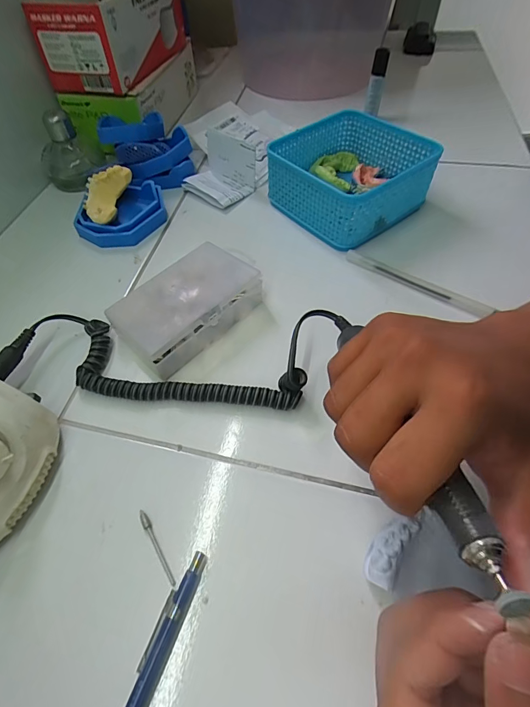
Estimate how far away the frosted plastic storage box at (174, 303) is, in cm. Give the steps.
Opposite edges: (133, 353), (246, 262)
Real size ≈ 12.3 cm
Apparent size = √((246 - 133)² + (353 - 262)²) = 145 px
Focal length ≈ 380 px
Depth = focal length × real size / apparent size = 380 × 12.3 / 145 = 32.2 cm
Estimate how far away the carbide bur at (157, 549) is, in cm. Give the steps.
Opposite edges: (141, 509), (175, 589)
Real size ≈ 5.2 cm
Apparent size = √((175 - 141)² + (589 - 509)²) = 87 px
Depth = focal length × real size / apparent size = 380 × 5.2 / 87 = 22.7 cm
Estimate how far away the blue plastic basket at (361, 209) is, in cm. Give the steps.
Opposite edges: (267, 152), (443, 152)
Real size ≈ 18.6 cm
Apparent size = 443 - 267 = 176 px
Depth = focal length × real size / apparent size = 380 × 18.6 / 176 = 40.2 cm
